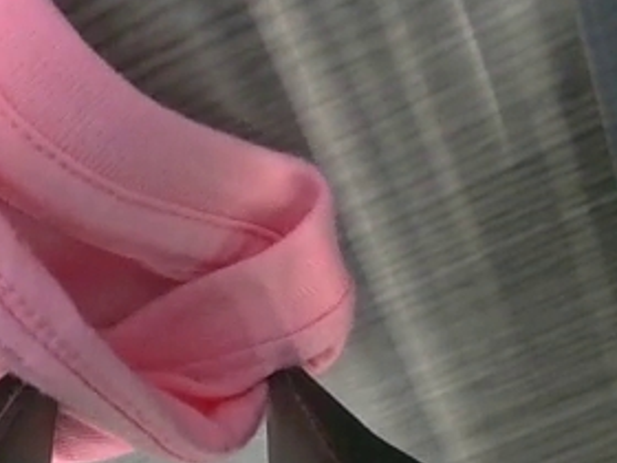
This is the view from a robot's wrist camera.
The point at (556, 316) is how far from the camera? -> 0.160 metres
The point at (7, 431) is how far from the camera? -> 0.105 metres
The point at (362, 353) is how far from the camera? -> 0.156 metres
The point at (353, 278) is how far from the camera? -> 0.150 metres
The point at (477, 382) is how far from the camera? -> 0.163 metres
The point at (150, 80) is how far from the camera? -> 0.130 metres
